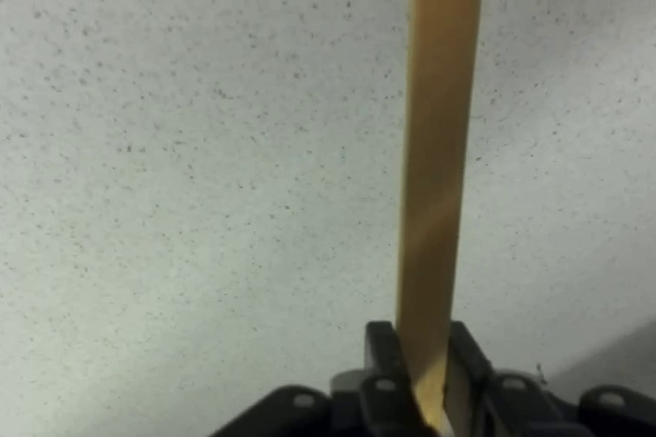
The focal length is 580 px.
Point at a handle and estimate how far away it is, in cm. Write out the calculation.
Position in the image: (435, 175)
Edge pixels: (400, 214), (460, 216)
Apparent size = √((460 - 400)² + (216 - 214)²) = 60 px
True size ≈ 1.4 cm
Depth = focal length · true size / apparent size = 580 · 1.4 / 60 = 13.5 cm
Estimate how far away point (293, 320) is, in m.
0.395
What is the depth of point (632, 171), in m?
0.347
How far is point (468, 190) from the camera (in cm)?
33.4
